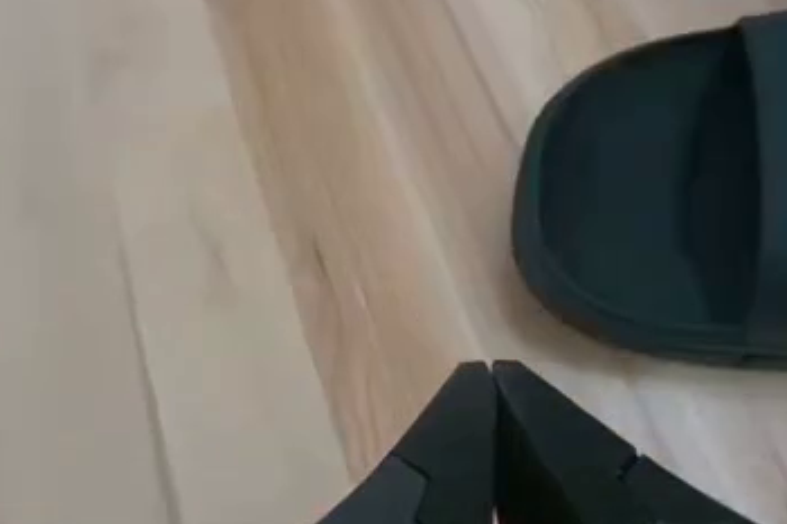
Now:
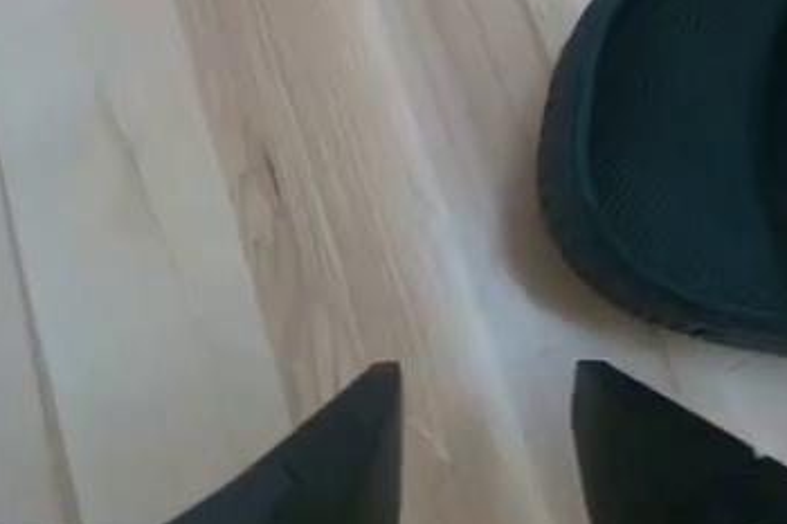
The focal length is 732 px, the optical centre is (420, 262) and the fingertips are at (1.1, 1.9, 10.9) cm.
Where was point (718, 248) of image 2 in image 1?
[649, 279]
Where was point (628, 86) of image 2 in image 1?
[570, 167]
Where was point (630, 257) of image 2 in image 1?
[588, 295]
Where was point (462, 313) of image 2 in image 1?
[466, 353]
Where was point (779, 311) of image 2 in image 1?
[701, 323]
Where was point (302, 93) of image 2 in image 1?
[341, 201]
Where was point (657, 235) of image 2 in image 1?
[601, 272]
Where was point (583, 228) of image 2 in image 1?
[545, 272]
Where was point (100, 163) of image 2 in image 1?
[195, 259]
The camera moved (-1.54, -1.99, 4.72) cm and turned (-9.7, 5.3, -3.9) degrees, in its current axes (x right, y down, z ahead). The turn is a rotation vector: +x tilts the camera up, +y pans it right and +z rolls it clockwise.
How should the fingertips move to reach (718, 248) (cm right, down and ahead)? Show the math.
In image 1: (649, 279)
Lens distortion: small
Without the rotation = (649, 279) rotated by (9.7, -5.3, 3.9) degrees = (581, 169)
Parallax in x = 581 − 718 = -137 px
Pixels from centre = 581 − 420 = 161 px
Depth = (focal length × move right − pixels from centre × move ahead) ÷ parallax = (732 × (-1.54) − 161 × 4.72) ÷ (-137) = (-1127.28 − 759.92) ÷ (-137) = -1887.2 ÷ (-137) = 13.8 cm
Right of the camera = (x − centre x) × depth ÷ focal length = (718 − 420) × 13.8 ÷ 732 = 5.6 cm
Down from the camera = (y − centre y) × depth ÷ focal length = (248 − 262) × 13.8 ÷ 732 = -0.3 cm
From the fingertips = (right, down, depth) − fingertips = (5.6, -0.3, 13.8) − (1.1, 1.9, 10.9) = (4.5, -2.2, 2.9) cm
Would the fingertips close on that exact spot? no
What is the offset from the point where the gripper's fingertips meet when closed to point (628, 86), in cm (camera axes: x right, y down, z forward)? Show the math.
In image 1: (570, 167)
Lens distortion: small
Without the rotation = (570, 167) rotated by (9.7, -5.3, 3.9) degrees = (515, 48)
Parallax in x = 515 − 628 = -113 px
Pixels from centre = 515 − 420 = 95 px
Depth = (focal length × move right − pixels from centre × move ahead) ÷ parallax = (732 × (-1.54) − 95 × 4.72) ÷ (-113) = (-1127.28 − 448.4) ÷ (-113) = -1575.68 ÷ (-113) = 13.9 cm
Right of the camera = (x − centre x) × depth ÷ focal length = (628 − 420) × 13.9 ÷ 732 = 3.9 cm
Down from the camera = (y − centre y) × depth ÷ focal length = (86 − 262) × 13.9 ÷ 732 = -3.3 cm
From the fingertips = (right, down, depth) − fingertips = (3.9, -3.3, 13.9) − (1.1, 1.9, 10.9) = (2.8, -5.2, 3.0) cm
Would the fingertips close on that exact spot? no
